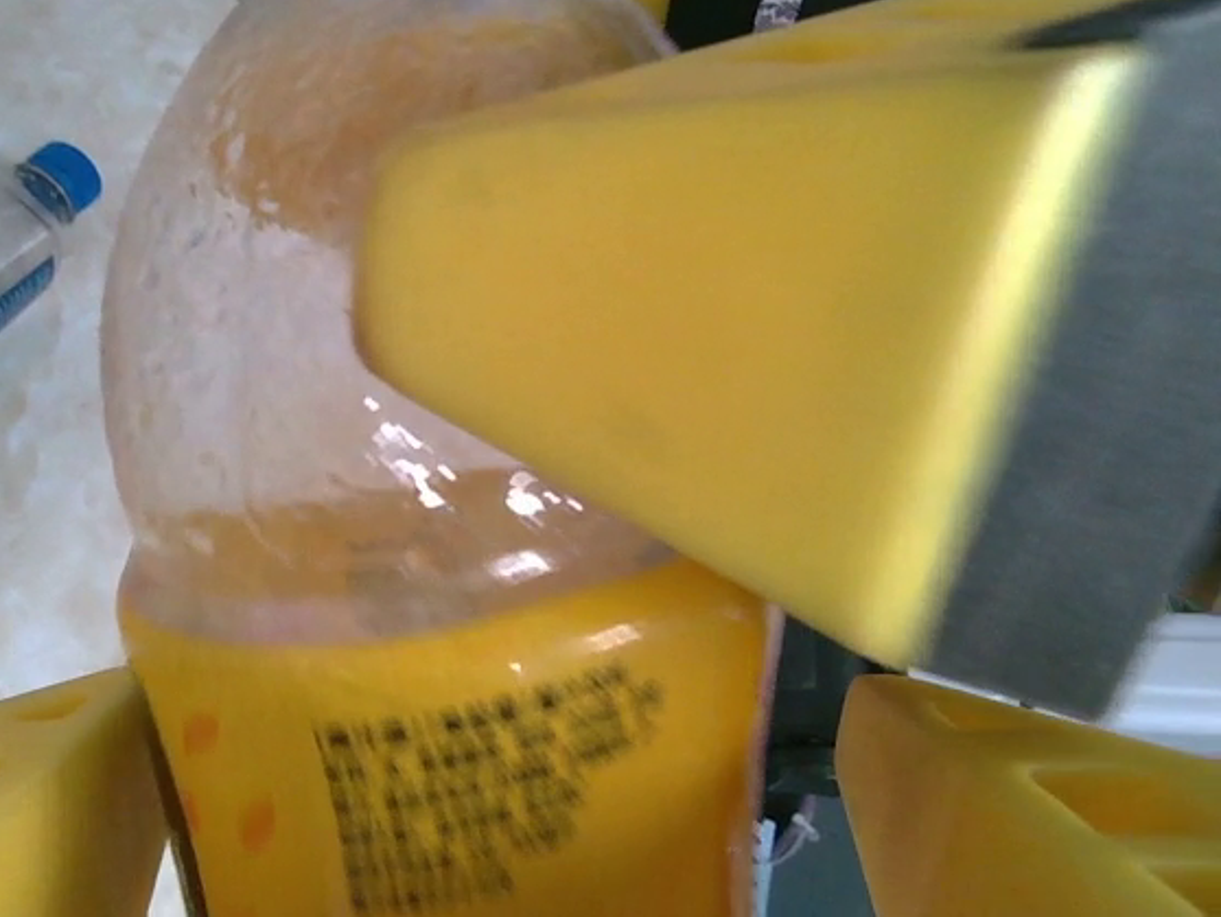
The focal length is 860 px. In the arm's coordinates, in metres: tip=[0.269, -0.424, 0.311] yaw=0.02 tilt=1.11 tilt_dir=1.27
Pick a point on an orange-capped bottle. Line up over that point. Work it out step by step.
Orange-capped bottle: at (445, 692)
Spot straight below the gripper: (513, 713)
Error right in the image ~ -0.023 m
Error up in the image ~ -0.006 m, ignoring height (the point only appears above the landing spot because of the viewpoint)
Image right, in the arm's axes = (cos(yaw), sin(yaw)) = (cos(0.02), sin(0.02)) = (1.000, 0.020)
Image up, in the arm's axes = (-sin(yaw), cos(yaw)) = (-0.020, 1.000)
Move = error right * image right + error up * image up = -0.023 * (1.000, 0.020) + (-0.006) * (-0.020, 1.000) = (-0.023, -0.006) m
Target = tip + move = (0.269, -0.424) + (-0.023, -0.006) = (0.246, -0.430) m
Length of the move = sqrt((-0.023)**2 + (-0.006)**2) = 0.024 m
Lined up to begin with (within 0.02 m)? 0.024 >= 0.02, so no
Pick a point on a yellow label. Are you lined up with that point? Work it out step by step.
Yellow label: at (548, 758)
Spot straight below the gripper: (513, 713)
Error right in the image ~ -0.014 m, ignoring height (the point only appears right of the landing spot because of the viewpoint)
Error up in the image ~ -0.010 m
Image right, in the arm's axes = (cos(yaw), sin(yaw)) = (cos(0.02), sin(0.02)) = (1.000, 0.020)
Image up, in the arm's axes = (-sin(yaw), cos(yaw)) = (-0.020, 1.000)
Move = error right * image right + error up * image up = -0.014 * (1.000, 0.020) + (-0.010) * (-0.020, 1.000) = (-0.014, -0.010) m
Target = tip + move = (0.269, -0.424) + (-0.014, -0.010) = (0.255, -0.434) m
Length of the move = sqrt((-0.014)**2 + (-0.010)**2) = 0.017 m
Lined up (within 0.02 m)? 0.017 < 0.02, so yes
